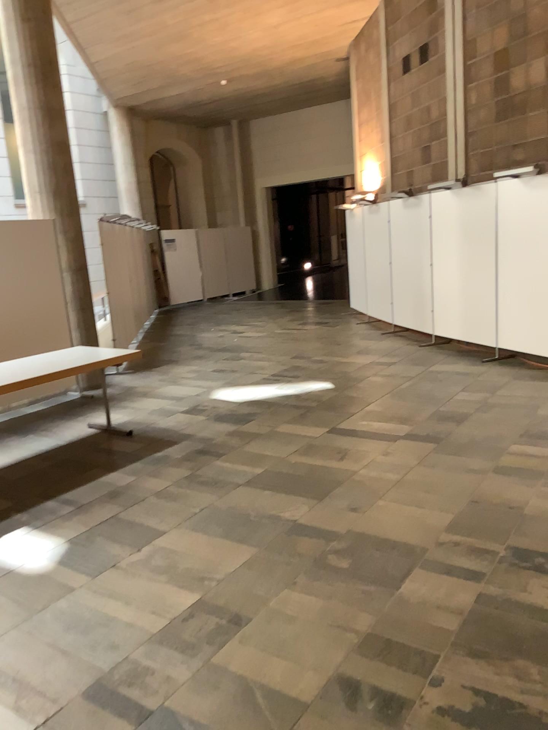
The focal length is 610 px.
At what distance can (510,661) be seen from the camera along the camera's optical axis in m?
2.17

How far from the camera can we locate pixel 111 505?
3.79m

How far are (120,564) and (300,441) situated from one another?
1.92 metres

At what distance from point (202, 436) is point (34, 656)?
8.63 ft

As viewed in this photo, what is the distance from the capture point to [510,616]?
243 cm

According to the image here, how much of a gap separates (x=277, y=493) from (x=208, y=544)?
70 cm

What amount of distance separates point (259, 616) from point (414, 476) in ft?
5.39

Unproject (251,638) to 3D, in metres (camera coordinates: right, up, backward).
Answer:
(-0.09, -1.12, -2.41)

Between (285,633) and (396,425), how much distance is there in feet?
8.72

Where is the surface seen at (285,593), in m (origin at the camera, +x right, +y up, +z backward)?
(0.06, -1.05, -2.70)

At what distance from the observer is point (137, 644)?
244cm

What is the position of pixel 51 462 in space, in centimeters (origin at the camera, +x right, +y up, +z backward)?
(-167, -79, -459)

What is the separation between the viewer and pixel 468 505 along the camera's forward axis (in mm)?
3400

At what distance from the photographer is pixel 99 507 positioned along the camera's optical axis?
12.3 ft

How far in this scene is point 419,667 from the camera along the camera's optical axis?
2.17m

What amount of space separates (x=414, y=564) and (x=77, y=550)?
176cm

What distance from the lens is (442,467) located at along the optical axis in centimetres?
394

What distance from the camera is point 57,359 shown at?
4.77 meters
